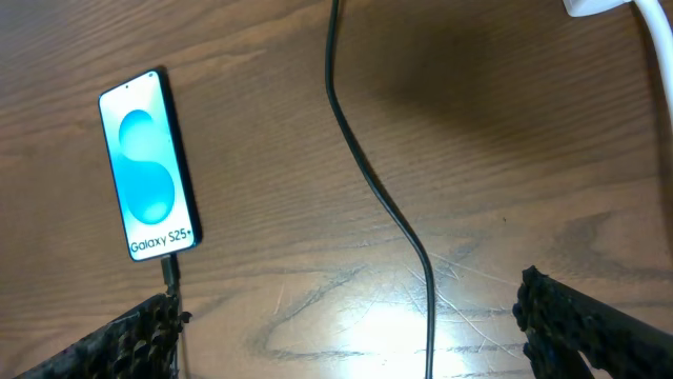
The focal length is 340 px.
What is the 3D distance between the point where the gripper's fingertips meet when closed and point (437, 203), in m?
0.157

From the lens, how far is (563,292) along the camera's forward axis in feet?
0.253

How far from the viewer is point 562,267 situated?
0.211 meters

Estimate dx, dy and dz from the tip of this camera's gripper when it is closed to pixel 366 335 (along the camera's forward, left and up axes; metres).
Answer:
(0.152, -0.024, -0.072)

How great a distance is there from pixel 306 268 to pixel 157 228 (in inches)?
5.40

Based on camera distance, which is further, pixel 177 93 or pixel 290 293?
pixel 177 93

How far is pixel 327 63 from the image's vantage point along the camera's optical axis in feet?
0.831

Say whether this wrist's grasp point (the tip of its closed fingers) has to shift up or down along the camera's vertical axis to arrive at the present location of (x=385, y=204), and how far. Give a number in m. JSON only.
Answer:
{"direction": "up", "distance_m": 0.023}

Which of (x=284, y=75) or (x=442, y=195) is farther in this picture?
(x=284, y=75)

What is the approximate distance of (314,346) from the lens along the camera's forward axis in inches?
10.16

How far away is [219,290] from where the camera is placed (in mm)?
282

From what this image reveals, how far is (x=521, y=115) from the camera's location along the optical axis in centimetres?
21.8

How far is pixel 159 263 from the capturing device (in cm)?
29.9

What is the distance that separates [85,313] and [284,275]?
0.706ft

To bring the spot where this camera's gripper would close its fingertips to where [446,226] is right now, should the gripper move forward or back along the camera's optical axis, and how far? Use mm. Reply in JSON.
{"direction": "forward", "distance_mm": 136}

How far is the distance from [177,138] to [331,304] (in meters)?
0.188

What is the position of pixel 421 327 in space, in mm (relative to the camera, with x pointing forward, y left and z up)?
(235, -61, -97)

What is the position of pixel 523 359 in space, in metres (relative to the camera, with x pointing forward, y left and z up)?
(0.217, -0.122, -0.110)

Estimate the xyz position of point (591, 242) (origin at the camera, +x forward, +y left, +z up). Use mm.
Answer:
(207, -158, -33)

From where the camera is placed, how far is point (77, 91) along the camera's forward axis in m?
0.327

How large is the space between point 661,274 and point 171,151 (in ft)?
1.139

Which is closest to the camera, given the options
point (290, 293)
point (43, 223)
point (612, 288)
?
point (612, 288)

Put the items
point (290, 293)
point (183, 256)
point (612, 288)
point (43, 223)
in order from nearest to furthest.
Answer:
point (612, 288)
point (290, 293)
point (183, 256)
point (43, 223)

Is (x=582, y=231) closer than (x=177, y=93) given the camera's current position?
Yes

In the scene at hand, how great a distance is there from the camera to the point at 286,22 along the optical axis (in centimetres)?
26.5

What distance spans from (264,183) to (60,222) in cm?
22.7

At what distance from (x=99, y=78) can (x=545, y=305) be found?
384 mm
